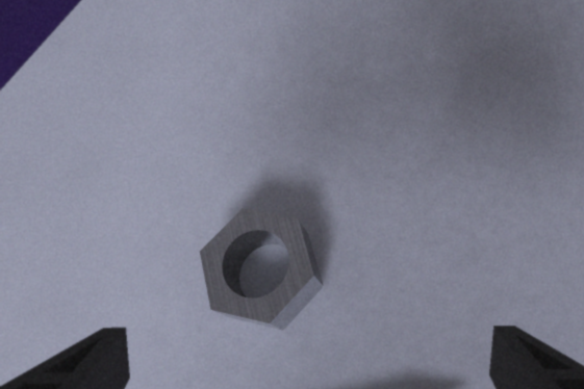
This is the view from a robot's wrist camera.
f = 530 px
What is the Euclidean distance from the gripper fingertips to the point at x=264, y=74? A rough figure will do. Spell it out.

Sixteen centimetres.

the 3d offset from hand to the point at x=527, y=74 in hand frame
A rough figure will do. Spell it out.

Right nine centimetres, then up five centimetres, then forward thirteen centimetres.

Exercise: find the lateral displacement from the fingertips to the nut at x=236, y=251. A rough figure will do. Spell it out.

Left three centimetres.

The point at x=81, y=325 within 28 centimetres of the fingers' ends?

Yes.

